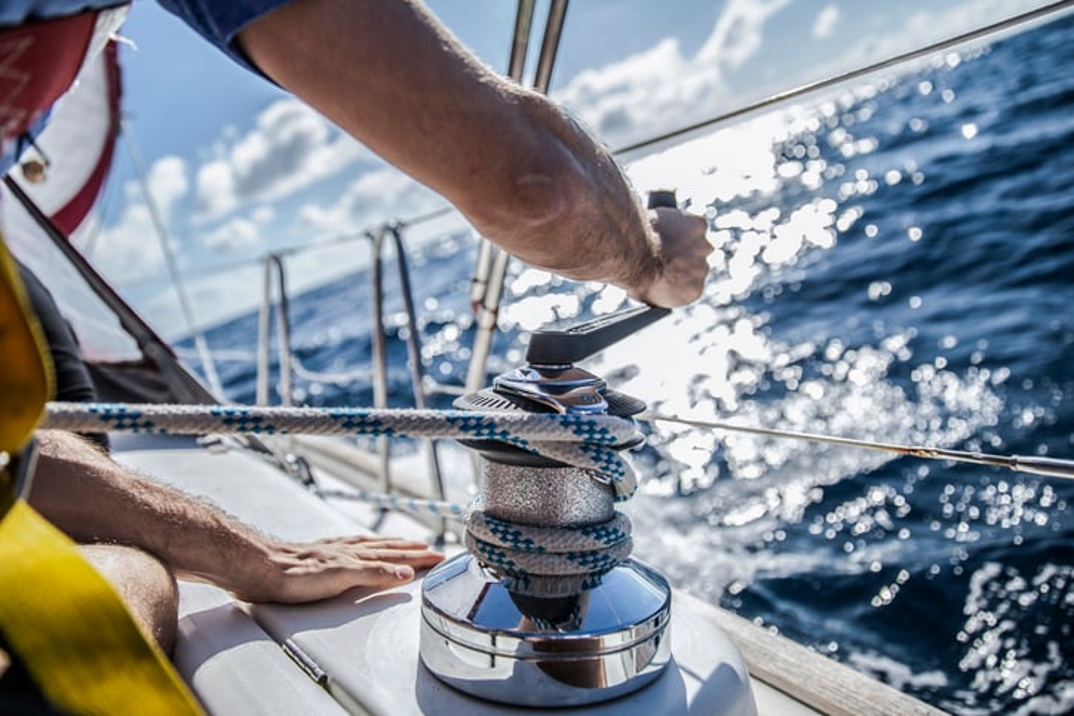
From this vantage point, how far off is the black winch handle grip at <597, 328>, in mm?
771mm

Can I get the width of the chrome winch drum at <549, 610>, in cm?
14cm

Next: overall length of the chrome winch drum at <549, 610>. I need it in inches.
9in

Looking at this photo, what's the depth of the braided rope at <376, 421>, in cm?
66cm

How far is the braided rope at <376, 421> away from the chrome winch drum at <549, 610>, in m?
0.17m

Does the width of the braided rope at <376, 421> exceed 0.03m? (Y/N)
N

